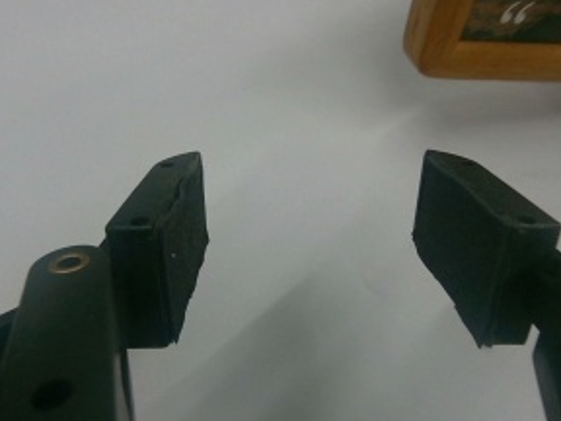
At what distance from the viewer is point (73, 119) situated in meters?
0.19

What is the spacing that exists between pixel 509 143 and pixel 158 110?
6.16 inches

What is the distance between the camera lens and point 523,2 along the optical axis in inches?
5.73

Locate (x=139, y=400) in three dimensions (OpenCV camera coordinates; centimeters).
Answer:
(-4.0, 5.4, 12.0)

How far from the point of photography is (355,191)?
166mm

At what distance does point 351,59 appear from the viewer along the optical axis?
0.22m

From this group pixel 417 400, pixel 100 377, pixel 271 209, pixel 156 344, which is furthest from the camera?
pixel 271 209

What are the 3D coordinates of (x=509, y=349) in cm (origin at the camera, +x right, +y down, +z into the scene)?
(7.0, 4.3, 12.9)

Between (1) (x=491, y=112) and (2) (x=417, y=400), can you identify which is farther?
(1) (x=491, y=112)

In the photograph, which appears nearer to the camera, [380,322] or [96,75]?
[380,322]

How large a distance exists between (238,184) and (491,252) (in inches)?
4.24

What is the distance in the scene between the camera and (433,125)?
7.43 inches

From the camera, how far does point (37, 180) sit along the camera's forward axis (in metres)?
0.17

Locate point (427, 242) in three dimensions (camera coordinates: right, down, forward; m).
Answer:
(0.035, 0.008, 0.100)

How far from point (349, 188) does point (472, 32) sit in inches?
2.85

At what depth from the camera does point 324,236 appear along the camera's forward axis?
153 millimetres

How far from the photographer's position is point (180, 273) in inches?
3.38

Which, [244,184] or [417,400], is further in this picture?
[244,184]

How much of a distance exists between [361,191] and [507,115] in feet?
0.28

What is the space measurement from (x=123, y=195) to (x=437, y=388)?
127mm

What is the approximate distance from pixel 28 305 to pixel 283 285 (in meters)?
0.09

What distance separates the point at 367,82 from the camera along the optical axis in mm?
206

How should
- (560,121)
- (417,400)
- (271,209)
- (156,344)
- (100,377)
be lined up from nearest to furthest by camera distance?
(100,377), (156,344), (417,400), (271,209), (560,121)
